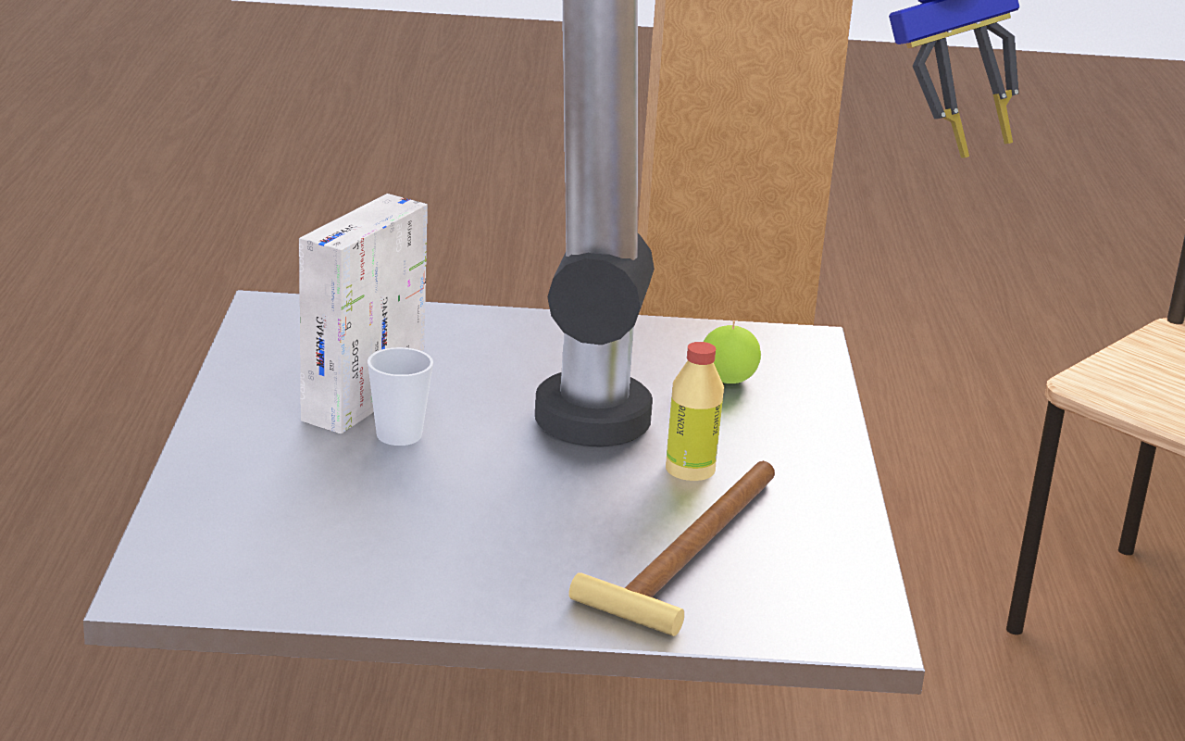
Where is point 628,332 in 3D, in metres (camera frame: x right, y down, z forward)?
(0.039, -0.042, 2.071)

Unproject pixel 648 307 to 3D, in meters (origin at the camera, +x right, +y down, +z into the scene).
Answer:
(0.090, -0.102, 3.047)

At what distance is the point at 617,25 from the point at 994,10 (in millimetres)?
380

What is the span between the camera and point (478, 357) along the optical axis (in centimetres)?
227.2

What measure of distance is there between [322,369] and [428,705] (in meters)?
0.985

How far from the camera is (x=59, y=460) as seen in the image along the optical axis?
11.490 feet

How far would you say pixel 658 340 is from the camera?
2.347m

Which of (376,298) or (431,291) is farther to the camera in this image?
(431,291)

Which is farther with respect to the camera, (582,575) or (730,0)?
(730,0)

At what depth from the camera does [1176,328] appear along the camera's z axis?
320.8cm

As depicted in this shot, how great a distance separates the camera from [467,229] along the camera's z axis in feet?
15.233

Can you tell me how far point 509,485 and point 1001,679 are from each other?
1.342m

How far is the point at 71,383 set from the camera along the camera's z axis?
378.1 centimetres

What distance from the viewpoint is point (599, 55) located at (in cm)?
192.1

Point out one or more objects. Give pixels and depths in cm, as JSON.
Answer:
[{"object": "bottle", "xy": [695, 416], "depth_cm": 199.9}, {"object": "cup", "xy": [399, 393], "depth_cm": 202.7}]

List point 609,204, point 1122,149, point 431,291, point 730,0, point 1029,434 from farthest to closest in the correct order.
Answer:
point 1122,149 > point 431,291 > point 1029,434 > point 730,0 > point 609,204

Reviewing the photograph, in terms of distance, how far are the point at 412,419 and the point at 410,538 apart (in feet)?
0.645

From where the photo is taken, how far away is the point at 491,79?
18.827ft
